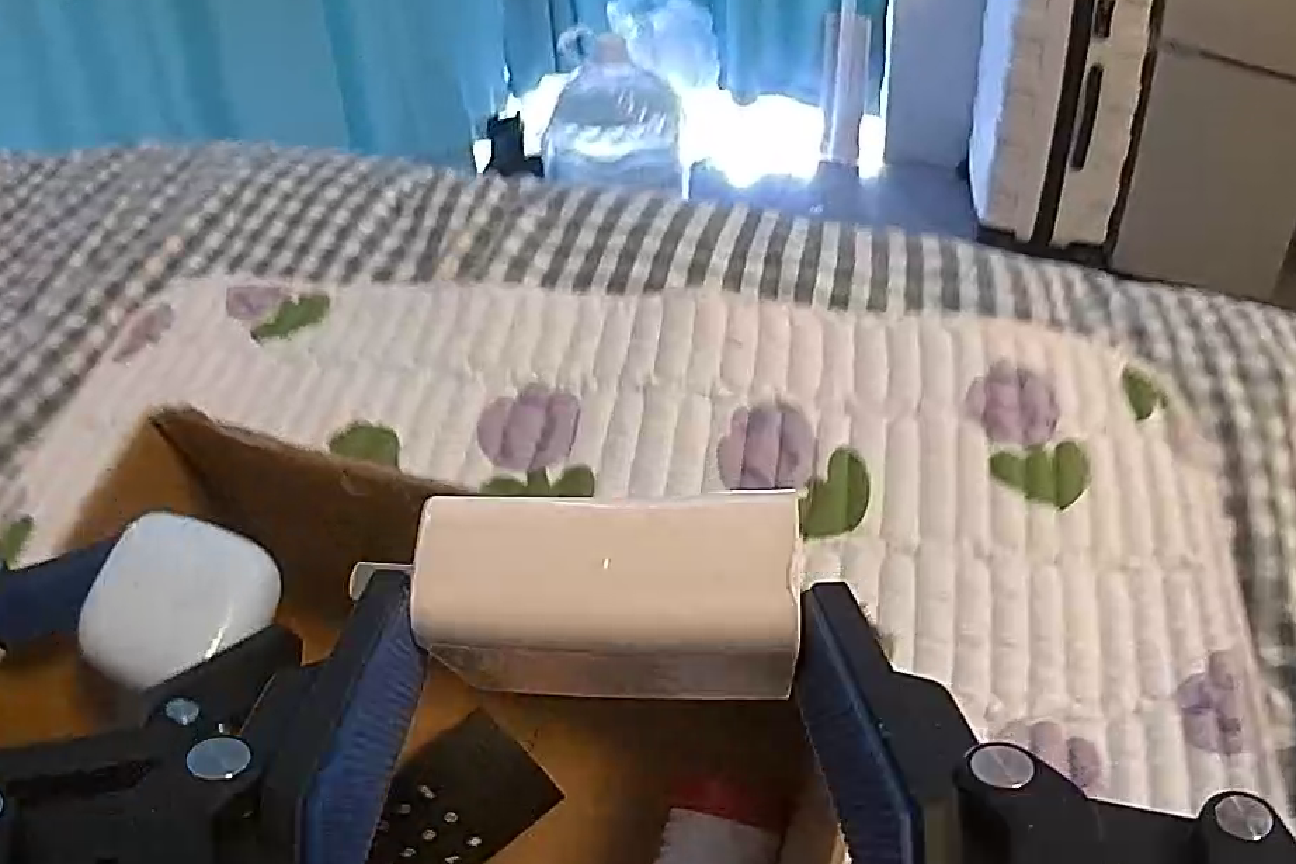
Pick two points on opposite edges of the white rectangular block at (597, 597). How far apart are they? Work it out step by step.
Real span ≈ 4.9 cm
Edge pixels: (410, 597), (798, 597)
Span in the image = 798 - 410 = 388 px
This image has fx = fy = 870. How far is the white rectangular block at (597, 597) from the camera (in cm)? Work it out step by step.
Distance = focal length * real span / span in the image = 870 * 4.9 / 388 = 11.0 cm
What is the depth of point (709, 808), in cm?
22.7
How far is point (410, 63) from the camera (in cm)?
167.3
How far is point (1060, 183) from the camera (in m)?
1.46
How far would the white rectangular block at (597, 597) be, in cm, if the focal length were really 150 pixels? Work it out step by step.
Distance = focal length * real span / span in the image = 150 * 4.9 / 388 = 1.9 cm
